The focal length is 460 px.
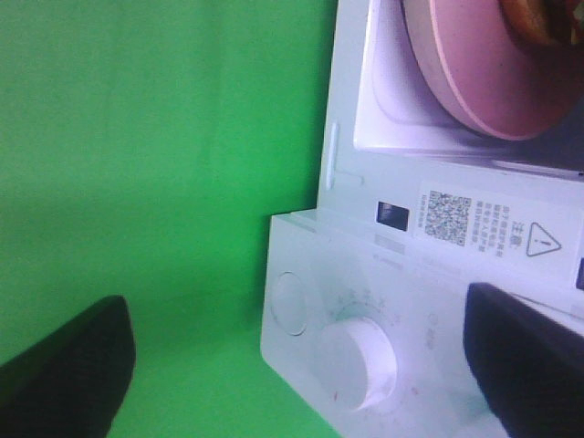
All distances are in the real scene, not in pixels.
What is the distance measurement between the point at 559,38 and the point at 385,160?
0.162m

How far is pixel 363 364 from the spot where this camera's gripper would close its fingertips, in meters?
0.078

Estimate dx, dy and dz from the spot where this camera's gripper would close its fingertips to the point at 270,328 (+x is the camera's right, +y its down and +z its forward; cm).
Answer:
(-1.2, 4.0, 13.7)

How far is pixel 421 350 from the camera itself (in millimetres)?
170

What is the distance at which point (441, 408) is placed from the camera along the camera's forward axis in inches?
6.43

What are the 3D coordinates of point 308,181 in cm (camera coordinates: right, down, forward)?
(1.1, -1.3, 29.2)

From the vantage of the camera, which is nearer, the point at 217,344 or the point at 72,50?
the point at 72,50

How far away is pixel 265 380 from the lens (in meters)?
0.312

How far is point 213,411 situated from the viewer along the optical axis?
0.296 m

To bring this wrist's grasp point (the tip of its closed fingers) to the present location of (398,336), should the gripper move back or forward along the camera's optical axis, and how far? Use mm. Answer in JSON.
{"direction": "forward", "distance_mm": 59}

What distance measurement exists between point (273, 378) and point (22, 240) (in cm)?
18.4

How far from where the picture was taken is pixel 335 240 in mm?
211

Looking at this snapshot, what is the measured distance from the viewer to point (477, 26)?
27.9cm

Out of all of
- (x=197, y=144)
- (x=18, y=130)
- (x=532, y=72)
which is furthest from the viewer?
(x=532, y=72)

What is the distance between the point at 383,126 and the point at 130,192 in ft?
0.466

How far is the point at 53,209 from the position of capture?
0.214 metres

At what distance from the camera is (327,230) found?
0.222 metres

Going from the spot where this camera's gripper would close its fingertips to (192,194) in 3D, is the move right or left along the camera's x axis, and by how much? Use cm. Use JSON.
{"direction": "left", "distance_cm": 5.5}

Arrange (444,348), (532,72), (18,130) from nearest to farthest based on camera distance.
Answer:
(444,348)
(18,130)
(532,72)

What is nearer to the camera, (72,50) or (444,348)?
(444,348)

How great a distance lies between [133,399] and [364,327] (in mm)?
149

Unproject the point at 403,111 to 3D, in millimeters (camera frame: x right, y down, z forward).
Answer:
(65, -53, 267)

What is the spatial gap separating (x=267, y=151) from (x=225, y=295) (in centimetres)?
9.1

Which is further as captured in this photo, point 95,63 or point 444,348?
point 95,63

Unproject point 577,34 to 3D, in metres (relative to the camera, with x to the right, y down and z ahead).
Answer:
(0.166, -0.098, 0.268)

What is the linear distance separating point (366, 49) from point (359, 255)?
4.45 inches

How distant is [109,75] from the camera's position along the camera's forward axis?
0.698 feet
